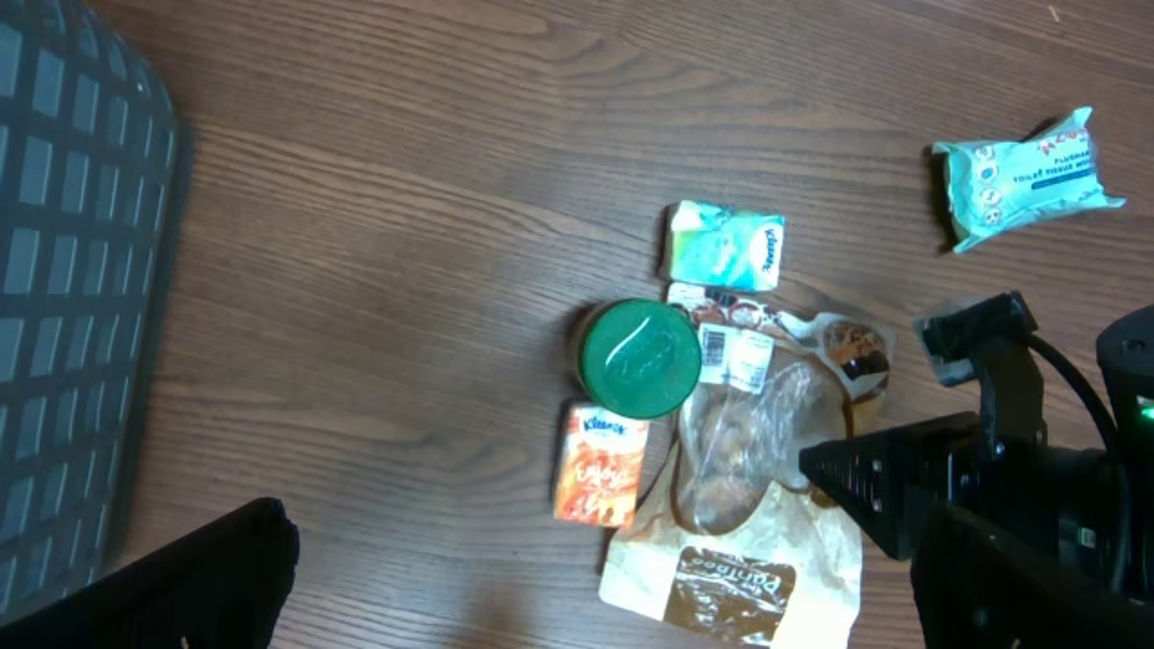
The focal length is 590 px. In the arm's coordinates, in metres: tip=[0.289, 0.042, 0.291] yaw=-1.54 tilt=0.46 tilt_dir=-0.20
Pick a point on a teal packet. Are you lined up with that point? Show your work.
Teal packet: at (1019, 182)
Going straight down, the gripper lands at: (525, 374)
Error right in the picture: about 0.328 m
Error up in the picture: about 0.132 m
Picture right, in the arm's axes = (cos(yaw), sin(yaw)) = (cos(-1.54), sin(-1.54)) = (0.031, -1.000)
Picture up, in the arm's axes = (-sin(yaw), cos(yaw)) = (1.000, 0.031)
Move = error right * picture right + error up * picture up = 0.328 * (0.031, -1.000) + 0.132 * (1.000, 0.031) = (0.142, -0.324) m
New position = tip + move = (0.289, 0.042) + (0.142, -0.324) = (0.431, -0.282) m
Length of the move = sqrt(0.142^2 + (-0.324)^2) = 0.354 m
Lined up (within 0.02 m)? 0.354 >= 0.02, so no
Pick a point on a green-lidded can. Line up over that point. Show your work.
Green-lidded can: at (635, 336)
Going straight down, the gripper lands at: (525, 374)
Error right in the picture: about 0.055 m
Error up in the picture: about 0.027 m
Picture right, in the arm's axes = (cos(yaw), sin(yaw)) = (cos(-1.54), sin(-1.54)) = (0.031, -1.000)
Picture up, in the arm's axes = (-sin(yaw), cos(yaw)) = (1.000, 0.031)
Move = error right * picture right + error up * picture up = 0.055 * (0.031, -1.000) + 0.027 * (1.000, 0.031) = (0.029, -0.054) m
New position = tip + move = (0.289, 0.042) + (0.029, -0.054) = (0.318, -0.012) m
Length of the move = sqrt(0.029^2 + (-0.054)^2) = 0.061 m
Already lined up (within 0.02 m)? 0.061 >= 0.02, so no
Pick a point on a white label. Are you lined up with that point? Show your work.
White label: at (734, 348)
Going straight down, the gripper lands at: (525, 374)
Error right in the picture: about 0.143 m
Error up in the picture: about 0.018 m
Picture right, in the arm's axes = (cos(yaw), sin(yaw)) = (cos(-1.54), sin(-1.54)) = (0.031, -1.000)
Picture up, in the arm's axes = (-sin(yaw), cos(yaw)) = (1.000, 0.031)
Move = error right * picture right + error up * picture up = 0.143 * (0.031, -1.000) + 0.018 * (1.000, 0.031) = (0.022, -0.142) m
New position = tip + move = (0.289, 0.042) + (0.022, -0.142) = (0.311, -0.100) m
Length of the move = sqrt(0.022^2 + (-0.142)^2) = 0.144 m
Lined up (within 0.02 m)? 0.144 >= 0.02, so no
